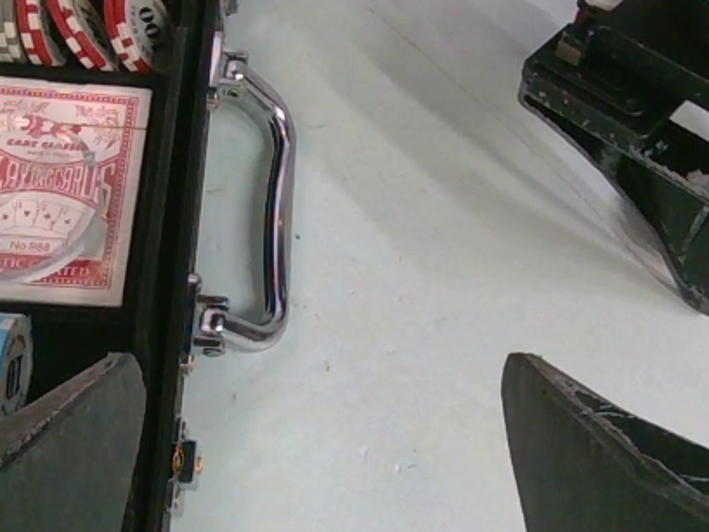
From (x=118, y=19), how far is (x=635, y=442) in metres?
0.25

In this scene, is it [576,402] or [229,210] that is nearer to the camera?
[576,402]

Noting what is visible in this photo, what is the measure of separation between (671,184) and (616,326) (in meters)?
0.06

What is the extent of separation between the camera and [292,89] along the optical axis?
12.84 inches

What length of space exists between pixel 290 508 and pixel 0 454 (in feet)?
0.56

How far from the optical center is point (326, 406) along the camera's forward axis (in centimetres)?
26.8

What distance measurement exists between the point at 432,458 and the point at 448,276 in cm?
7.3

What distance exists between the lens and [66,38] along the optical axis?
0.27m

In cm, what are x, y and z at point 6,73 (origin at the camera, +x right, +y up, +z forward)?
(-13.2, 7.3, 27.7)

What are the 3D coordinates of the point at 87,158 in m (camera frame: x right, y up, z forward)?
(-0.095, 0.038, 0.262)

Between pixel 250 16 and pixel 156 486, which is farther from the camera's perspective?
pixel 250 16

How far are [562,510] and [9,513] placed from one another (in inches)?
3.01

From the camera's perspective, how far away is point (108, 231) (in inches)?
10.06

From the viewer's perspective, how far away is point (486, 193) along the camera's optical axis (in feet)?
1.04

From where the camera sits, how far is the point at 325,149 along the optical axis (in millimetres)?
315

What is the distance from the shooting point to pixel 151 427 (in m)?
0.22

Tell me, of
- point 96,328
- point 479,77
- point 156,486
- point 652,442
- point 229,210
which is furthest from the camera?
point 479,77

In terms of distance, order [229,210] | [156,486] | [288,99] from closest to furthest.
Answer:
[156,486], [229,210], [288,99]

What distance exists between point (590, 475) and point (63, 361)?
18.9 cm

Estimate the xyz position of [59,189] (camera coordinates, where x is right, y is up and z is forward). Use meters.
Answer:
(-0.103, 0.026, 0.255)

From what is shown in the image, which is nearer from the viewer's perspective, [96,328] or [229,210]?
[96,328]

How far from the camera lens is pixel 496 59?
1.152 feet

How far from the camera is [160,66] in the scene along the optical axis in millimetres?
293
